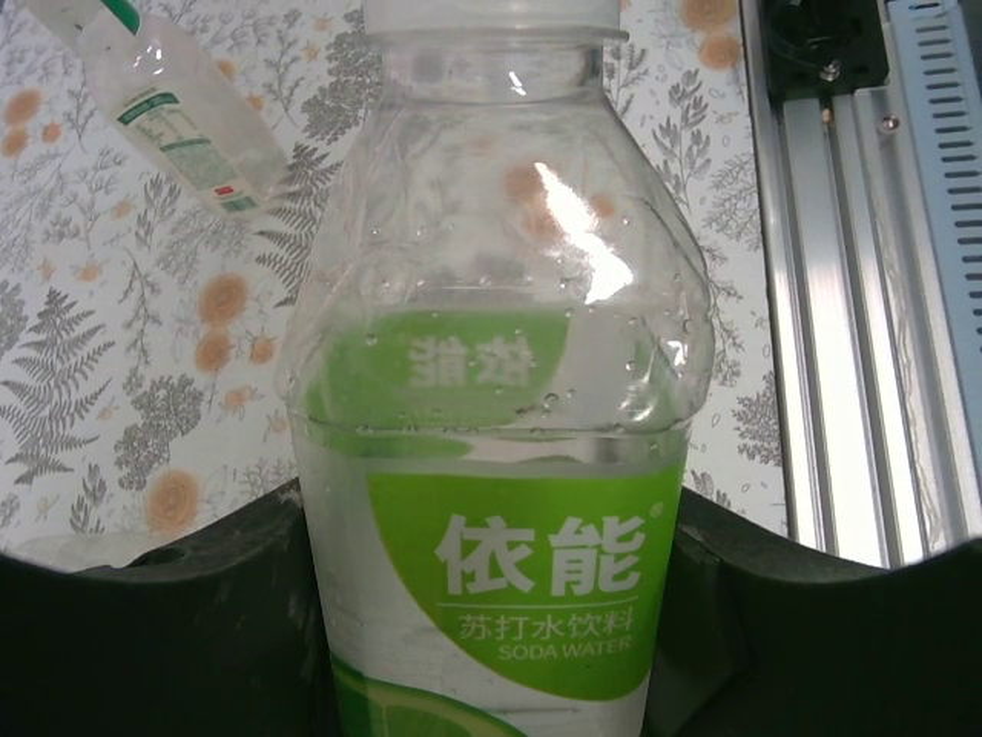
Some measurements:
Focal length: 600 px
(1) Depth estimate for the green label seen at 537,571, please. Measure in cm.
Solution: 7.4 centimeters.
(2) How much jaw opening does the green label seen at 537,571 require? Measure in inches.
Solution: 1.4 inches.
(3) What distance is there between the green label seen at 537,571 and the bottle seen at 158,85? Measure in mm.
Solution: 382 millimeters.
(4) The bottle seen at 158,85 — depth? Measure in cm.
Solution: 34.3 centimeters.
